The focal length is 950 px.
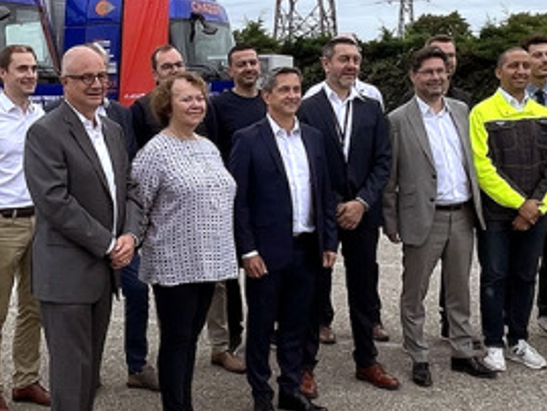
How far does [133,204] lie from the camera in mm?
4147

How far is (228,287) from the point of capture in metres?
5.77

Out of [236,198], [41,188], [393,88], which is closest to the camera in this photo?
[41,188]

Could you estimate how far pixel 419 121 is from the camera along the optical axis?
525 cm

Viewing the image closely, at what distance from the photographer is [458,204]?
525 cm

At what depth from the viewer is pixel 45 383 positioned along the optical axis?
5392mm

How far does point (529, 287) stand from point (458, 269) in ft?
1.59

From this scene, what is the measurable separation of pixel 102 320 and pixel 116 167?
633mm

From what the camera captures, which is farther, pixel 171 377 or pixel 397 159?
pixel 397 159

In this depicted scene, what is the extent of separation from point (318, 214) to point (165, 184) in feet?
2.81

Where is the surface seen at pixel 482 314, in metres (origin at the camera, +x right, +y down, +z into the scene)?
(1.21, 0.63, 5.40)

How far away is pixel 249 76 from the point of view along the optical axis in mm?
5569

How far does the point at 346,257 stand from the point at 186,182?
146 centimetres

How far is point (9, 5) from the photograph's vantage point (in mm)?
12053

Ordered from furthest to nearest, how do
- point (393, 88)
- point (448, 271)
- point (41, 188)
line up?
point (393, 88)
point (448, 271)
point (41, 188)

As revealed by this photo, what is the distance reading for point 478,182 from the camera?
5.25m

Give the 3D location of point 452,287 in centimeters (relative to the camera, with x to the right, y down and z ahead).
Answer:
(102, 47, 534)

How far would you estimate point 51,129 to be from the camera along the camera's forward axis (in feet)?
12.3

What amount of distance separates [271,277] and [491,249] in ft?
4.82

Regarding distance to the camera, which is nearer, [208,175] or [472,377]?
[208,175]

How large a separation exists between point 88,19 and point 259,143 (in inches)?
493

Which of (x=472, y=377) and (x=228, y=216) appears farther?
(x=472, y=377)

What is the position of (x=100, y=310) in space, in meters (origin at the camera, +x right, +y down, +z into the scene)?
(-0.70, 0.43, 3.89)
